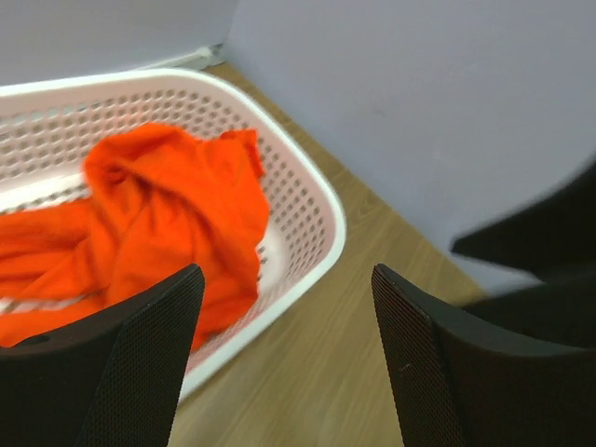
### Which thirds line would the t-shirts near (158, 215) have to cross the centre of the frame to reach: left or right?
Right.

### To push the t-shirts near (158, 215) out of the shot without it ever being centred, should the camera turn right or left?
Right.

